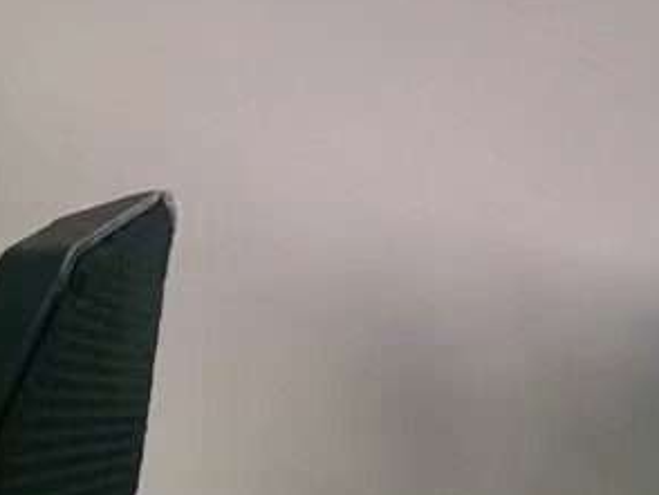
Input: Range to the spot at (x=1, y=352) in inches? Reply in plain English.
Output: The spot at (x=1, y=352) lies at roughly 2.6 inches from the camera.
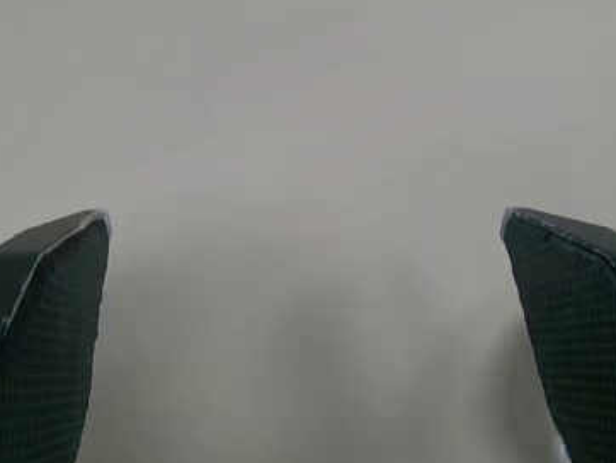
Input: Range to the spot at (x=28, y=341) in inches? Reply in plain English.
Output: The spot at (x=28, y=341) lies at roughly 2.6 inches from the camera.
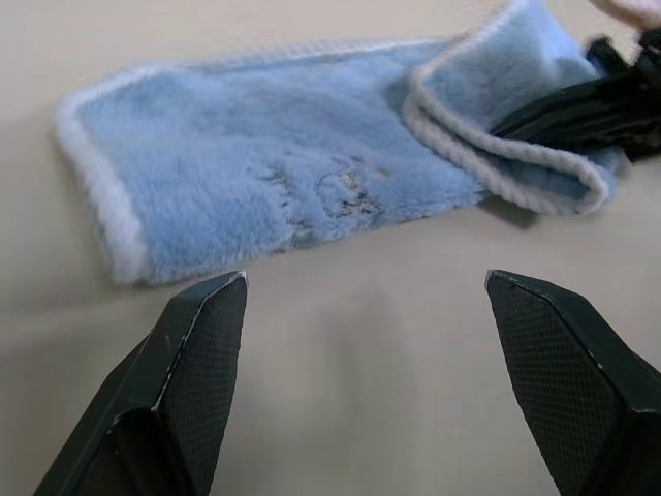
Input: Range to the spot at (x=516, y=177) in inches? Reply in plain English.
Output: The spot at (x=516, y=177) lies at roughly 7.4 inches from the camera.
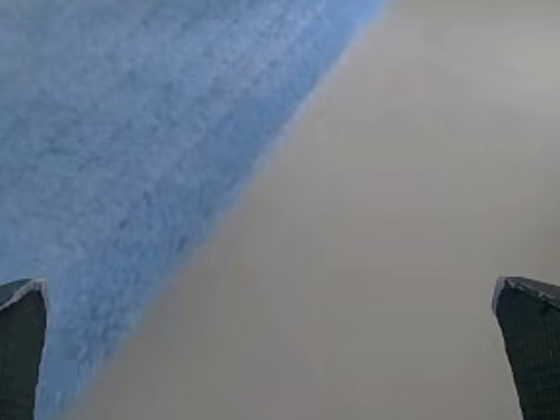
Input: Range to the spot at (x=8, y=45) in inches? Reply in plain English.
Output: The spot at (x=8, y=45) lies at roughly 9.1 inches from the camera.
